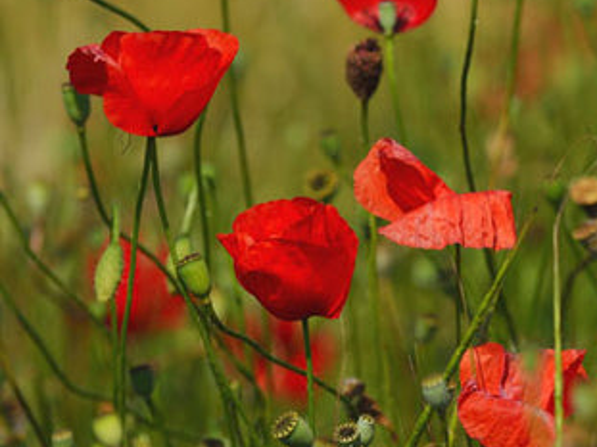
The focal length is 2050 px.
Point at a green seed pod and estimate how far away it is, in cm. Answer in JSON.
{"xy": [108, 271], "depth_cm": 66.8}
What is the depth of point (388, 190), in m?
0.659
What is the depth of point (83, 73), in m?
0.650
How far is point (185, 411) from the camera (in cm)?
96.8
